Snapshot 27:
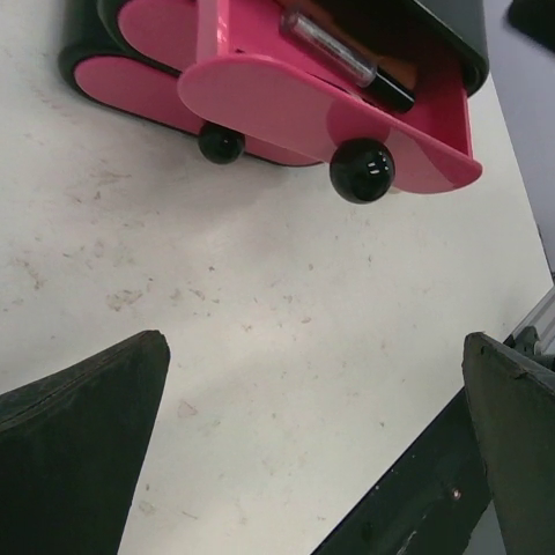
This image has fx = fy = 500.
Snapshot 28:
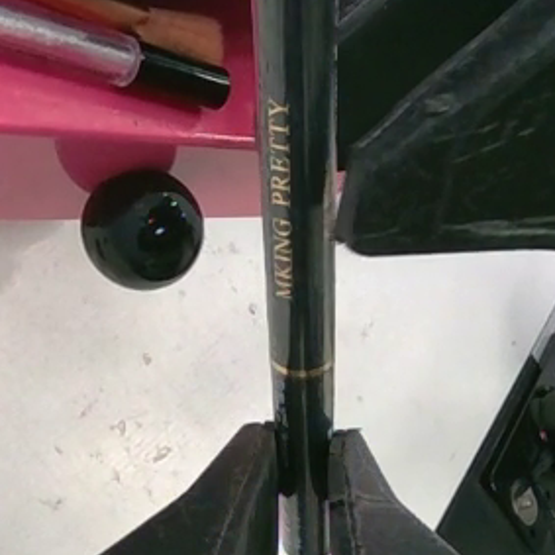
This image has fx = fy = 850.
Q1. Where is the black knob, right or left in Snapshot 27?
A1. Right

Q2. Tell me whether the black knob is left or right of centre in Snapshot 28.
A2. Left

